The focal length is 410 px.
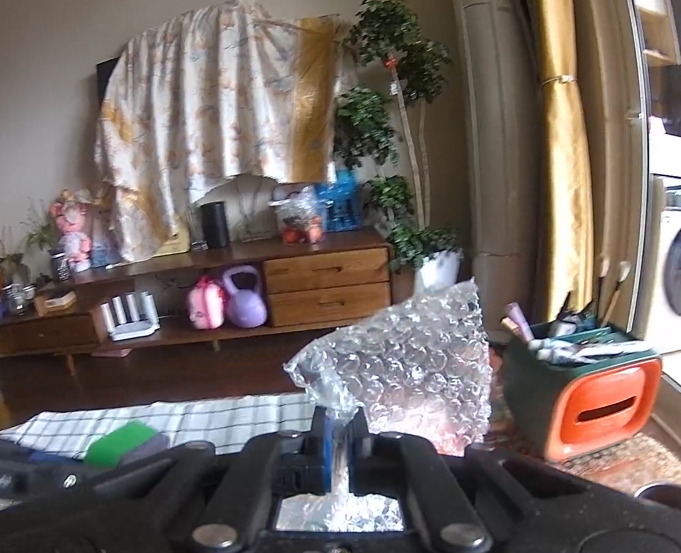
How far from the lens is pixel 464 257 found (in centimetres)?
188.4

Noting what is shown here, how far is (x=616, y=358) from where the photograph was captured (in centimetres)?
41.1

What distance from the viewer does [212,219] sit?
1.898 metres

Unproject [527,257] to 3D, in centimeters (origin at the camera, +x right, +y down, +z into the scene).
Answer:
(78.6, -9.1, 164.8)

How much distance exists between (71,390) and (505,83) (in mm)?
2363

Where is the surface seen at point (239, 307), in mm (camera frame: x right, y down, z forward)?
(-436, 131, 1770)

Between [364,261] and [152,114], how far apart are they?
1189mm

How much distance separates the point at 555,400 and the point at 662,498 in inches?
7.33

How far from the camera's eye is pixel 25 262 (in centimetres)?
193.3

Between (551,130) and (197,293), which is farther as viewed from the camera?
(197,293)

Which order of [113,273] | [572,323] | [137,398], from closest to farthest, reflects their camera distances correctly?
[572,323]
[137,398]
[113,273]

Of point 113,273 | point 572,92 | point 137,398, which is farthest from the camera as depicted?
point 113,273

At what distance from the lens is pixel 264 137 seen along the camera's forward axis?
5.725 feet

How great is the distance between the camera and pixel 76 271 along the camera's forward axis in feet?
6.139

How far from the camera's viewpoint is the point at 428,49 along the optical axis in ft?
4.950

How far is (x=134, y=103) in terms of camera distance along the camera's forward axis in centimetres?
169.7

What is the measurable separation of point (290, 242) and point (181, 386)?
2.612 feet

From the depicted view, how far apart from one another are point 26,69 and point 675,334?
362.5 cm

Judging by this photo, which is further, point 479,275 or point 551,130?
point 479,275

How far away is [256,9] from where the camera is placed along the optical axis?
1.647m

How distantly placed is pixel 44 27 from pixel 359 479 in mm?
2660

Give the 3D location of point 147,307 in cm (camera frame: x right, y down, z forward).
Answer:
(-93.0, 13.3, 186.9)

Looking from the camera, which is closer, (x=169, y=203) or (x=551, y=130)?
(x=551, y=130)
